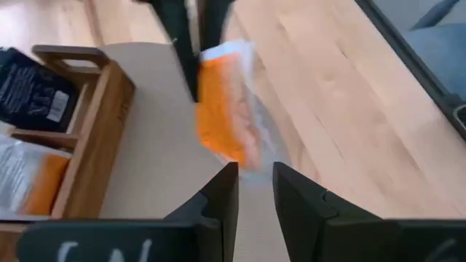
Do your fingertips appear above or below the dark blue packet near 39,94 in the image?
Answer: In the image, the fingertips are below the dark blue packet near 39,94.
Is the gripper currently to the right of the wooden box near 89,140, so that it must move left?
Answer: Yes
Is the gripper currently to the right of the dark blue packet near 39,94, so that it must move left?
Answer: Yes
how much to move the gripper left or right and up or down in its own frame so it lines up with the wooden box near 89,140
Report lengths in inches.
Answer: It's 5.4 in to the left and 0.8 in down in the gripper's frame.
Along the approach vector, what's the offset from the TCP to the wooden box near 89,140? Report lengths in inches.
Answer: The wooden box near 89,140: 3.7 in.
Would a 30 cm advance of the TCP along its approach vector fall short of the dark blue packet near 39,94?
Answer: No
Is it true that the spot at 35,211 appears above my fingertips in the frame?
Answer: No.
